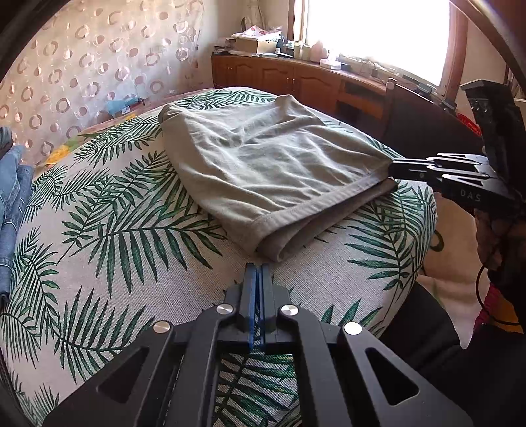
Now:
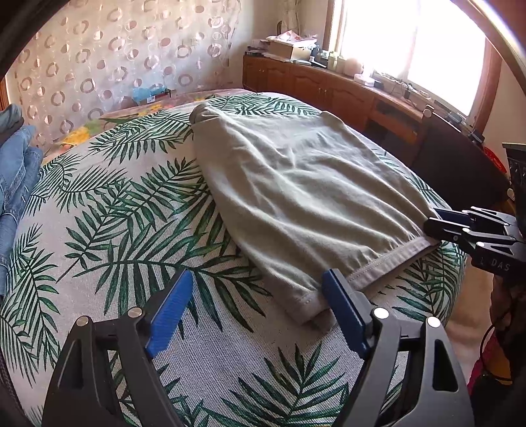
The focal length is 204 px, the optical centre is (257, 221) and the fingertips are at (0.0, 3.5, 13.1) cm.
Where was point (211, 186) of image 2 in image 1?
[175, 166]
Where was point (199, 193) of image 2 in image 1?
[168, 174]
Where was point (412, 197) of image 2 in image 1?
[358, 149]
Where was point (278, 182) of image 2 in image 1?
[228, 153]
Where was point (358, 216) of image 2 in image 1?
[300, 171]
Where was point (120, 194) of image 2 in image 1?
[105, 187]
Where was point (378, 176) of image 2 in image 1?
[322, 137]
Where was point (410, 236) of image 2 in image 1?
[354, 178]
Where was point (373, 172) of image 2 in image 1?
[317, 135]
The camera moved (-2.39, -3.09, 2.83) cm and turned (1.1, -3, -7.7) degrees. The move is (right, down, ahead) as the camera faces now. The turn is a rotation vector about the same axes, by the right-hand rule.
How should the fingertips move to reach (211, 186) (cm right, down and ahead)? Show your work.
Match in image 1: (175, 166)
Lens distortion: too large to triangulate
Depth ≈ 15.8 cm
Right of the camera ≈ -3.7 cm
Down from the camera ≈ -2.8 cm
From the fingertips = (right, down, depth) − fingertips = (-3.7, -2.8, 15.8) − (0.0, 3.5, 13.1) = (-3.7, -6.3, 2.7) cm
Would the fingertips close on that exact spot? no
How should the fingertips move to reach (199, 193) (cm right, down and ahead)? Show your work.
Match in image 1: (168, 174)
Lens distortion: too large to triangulate
Depth ≈ 16.4 cm
Right of the camera = (x − centre x) × depth / focal length = (199 − 257) × 16.4 / 204 = -4.7 cm
Down from the camera = (y − centre y) × depth / focal length = (193 − 221) × 16.4 / 204 = -2.3 cm
From the fingertips = (right, down, depth) − fingertips = (-4.7, -2.3, 16.4) − (0.0, 3.5, 13.1) = (-4.7, -5.8, 3.3) cm
Would the fingertips close on that exact spot? no
